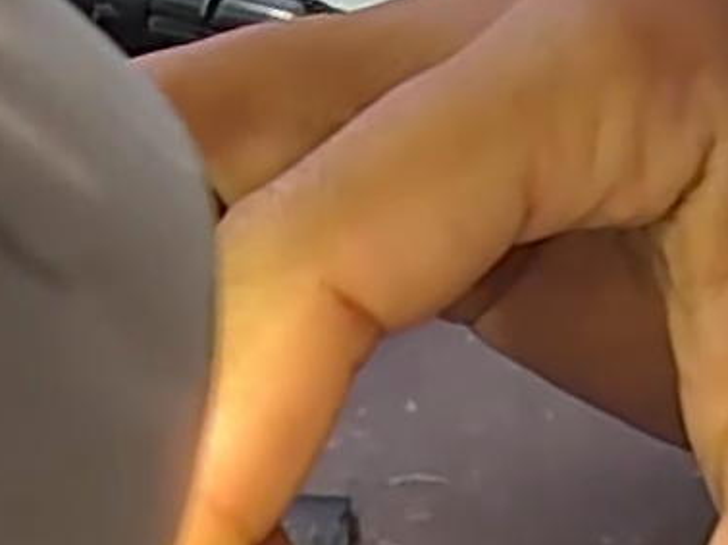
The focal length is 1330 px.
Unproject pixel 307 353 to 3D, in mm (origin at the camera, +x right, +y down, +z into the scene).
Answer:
(-5, 7, 114)

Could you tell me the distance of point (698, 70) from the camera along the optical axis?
0.123 meters

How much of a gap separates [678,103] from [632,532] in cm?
9.8

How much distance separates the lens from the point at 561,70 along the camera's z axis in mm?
122

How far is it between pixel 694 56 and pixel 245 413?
0.173 feet

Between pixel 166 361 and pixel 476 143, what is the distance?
3.9 centimetres

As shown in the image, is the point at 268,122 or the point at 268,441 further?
the point at 268,122

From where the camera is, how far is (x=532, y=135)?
12.1 centimetres

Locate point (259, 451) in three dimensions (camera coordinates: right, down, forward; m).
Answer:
(-0.009, 0.015, 0.113)

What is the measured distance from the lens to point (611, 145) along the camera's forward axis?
123 millimetres

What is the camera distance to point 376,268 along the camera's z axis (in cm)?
11.6

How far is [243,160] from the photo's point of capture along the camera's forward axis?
0.440 feet

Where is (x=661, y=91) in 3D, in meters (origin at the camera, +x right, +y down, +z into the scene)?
(0.027, -0.017, 0.123)

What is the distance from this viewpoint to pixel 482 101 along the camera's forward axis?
121 millimetres

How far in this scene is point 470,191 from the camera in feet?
0.392

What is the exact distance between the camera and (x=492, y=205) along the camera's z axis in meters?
0.120

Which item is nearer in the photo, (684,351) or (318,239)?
(318,239)

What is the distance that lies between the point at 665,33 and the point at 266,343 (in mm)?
47

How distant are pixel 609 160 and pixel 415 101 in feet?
0.062

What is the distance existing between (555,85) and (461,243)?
0.017m

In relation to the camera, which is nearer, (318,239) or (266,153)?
(318,239)
